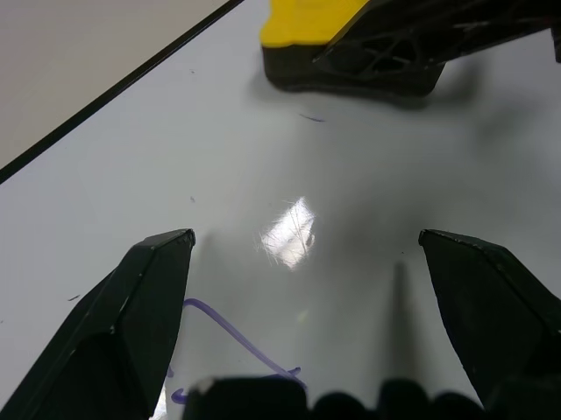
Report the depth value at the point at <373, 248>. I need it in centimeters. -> 12.0 centimeters
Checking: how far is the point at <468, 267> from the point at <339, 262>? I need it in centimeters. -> 4.6 centimeters
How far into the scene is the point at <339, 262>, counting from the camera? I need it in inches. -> 4.7 inches
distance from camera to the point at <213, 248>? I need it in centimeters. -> 11.9 centimeters
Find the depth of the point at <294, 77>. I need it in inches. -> 5.9 inches
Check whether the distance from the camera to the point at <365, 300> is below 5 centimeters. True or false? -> False
